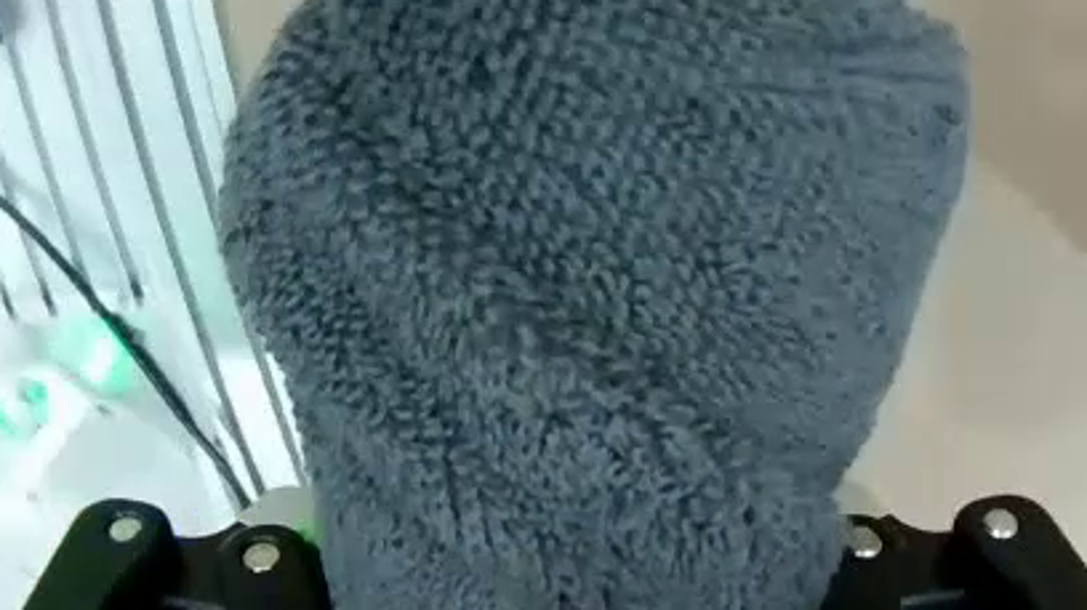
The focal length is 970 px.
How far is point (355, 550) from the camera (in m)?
0.089
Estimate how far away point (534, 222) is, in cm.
8.2
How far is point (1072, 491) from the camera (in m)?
0.372
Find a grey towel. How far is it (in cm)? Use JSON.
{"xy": [595, 331], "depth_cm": 8.3}
